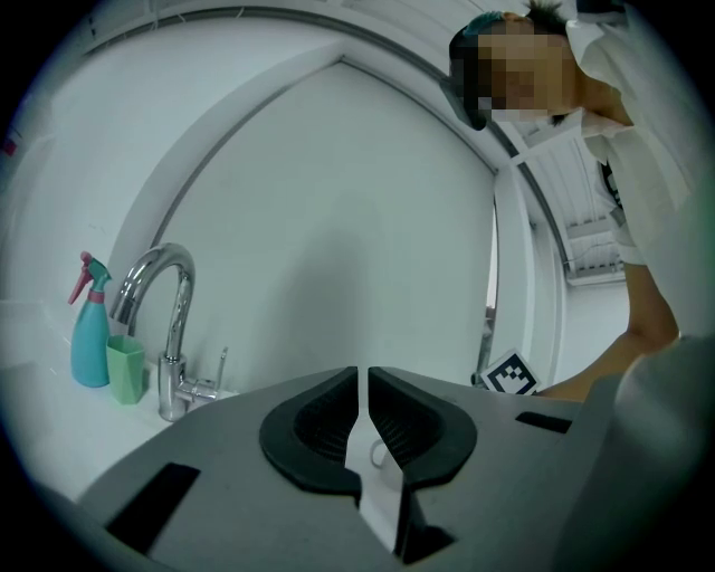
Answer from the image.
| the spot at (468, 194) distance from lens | 85 centimetres. |
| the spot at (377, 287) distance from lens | 53 centimetres. |
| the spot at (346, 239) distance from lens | 50 centimetres. |
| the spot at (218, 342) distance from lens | 33 centimetres. |
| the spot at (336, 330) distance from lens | 46 centimetres. |
